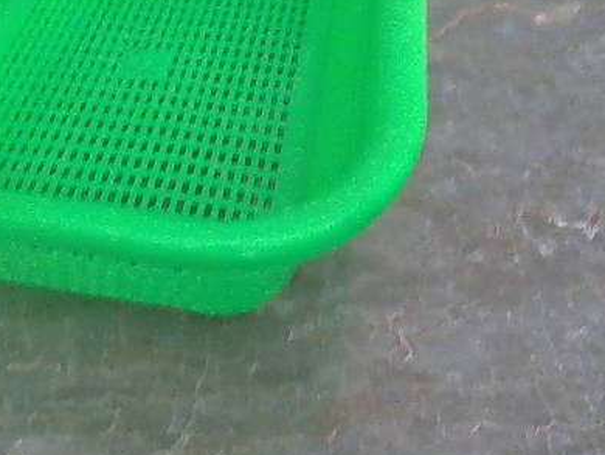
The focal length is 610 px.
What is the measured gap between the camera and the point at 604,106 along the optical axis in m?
0.356

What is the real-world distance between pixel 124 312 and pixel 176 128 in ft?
0.359

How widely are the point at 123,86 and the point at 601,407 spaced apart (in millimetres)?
274

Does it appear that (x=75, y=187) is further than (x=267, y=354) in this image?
Yes

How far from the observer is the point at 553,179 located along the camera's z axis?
1.046 feet

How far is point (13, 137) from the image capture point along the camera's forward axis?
11.95 inches

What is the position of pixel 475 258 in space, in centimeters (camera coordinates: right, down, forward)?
(7.7, 1.4, 28.4)

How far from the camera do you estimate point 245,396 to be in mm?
233

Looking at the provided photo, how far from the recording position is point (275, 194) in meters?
0.294

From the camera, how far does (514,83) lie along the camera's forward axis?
1.191 feet

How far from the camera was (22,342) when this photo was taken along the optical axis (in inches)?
9.35

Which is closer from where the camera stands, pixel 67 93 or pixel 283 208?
pixel 283 208

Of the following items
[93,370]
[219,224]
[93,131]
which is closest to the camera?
[219,224]

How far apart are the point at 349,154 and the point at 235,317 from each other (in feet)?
0.288

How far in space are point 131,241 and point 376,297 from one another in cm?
13.6

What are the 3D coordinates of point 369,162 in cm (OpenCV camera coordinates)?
(1.8, -1.8, 17.7)

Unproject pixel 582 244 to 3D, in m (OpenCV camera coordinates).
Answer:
(0.126, 0.009, 0.295)

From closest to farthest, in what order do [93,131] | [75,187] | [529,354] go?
[529,354] → [75,187] → [93,131]

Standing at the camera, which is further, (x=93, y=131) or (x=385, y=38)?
(x=93, y=131)

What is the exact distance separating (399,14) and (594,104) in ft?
0.611

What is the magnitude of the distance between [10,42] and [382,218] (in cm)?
24.2

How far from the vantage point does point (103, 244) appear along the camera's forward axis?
0.518 ft

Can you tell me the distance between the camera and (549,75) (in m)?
0.370
